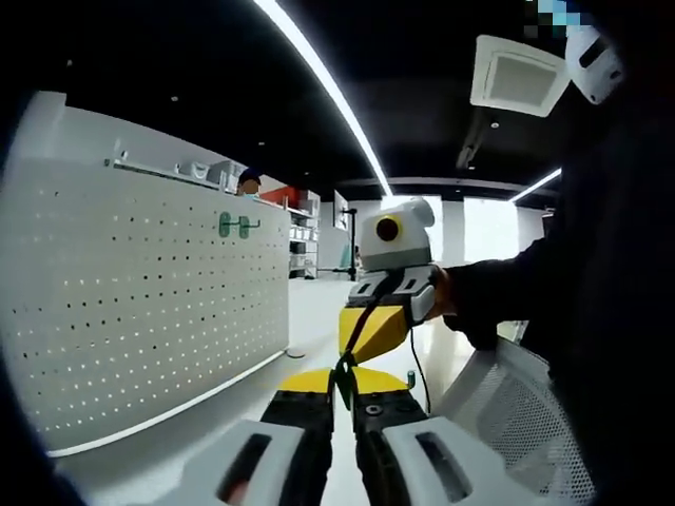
> Estimate the real-world distance between the point at 518,239 and the point at 153,271. (Unit: cm)
Approx. 667.1 cm.
> Depth estimate for the point at 232,363, please. (Unit: cm)
Approx. 37.3 cm.
> Estimate how far from the lens the point at 413,76 is. (Unit: cm)
Approx. 170.6 cm.
